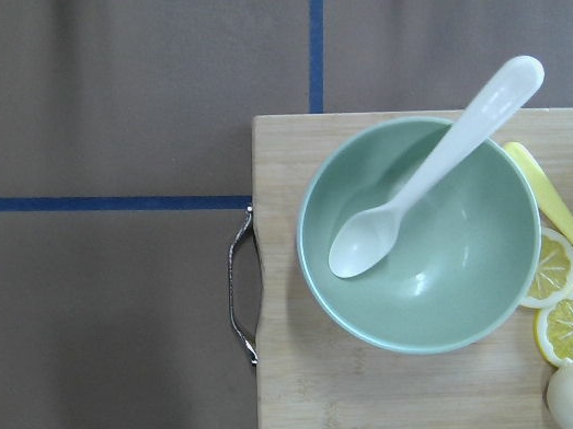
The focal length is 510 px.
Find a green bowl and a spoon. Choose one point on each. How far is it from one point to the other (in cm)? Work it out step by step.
Green bowl: at (454, 278), depth ≈ 32.2 cm
Spoon: at (368, 234), depth ≈ 32.3 cm
Offset across the image ≈ 6.1 cm
Depth offset = 32.3 - 32.2 = 0.1 cm
Distance = sqrt(offset across the image^2 + depth offset^2) = sqrt(6.1^2 + 0.1^2) = 6.1 cm
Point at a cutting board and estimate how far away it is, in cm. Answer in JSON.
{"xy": [334, 391], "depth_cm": 35.9}
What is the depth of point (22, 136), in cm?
37.3
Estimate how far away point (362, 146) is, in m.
0.30
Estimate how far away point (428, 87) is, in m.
0.37
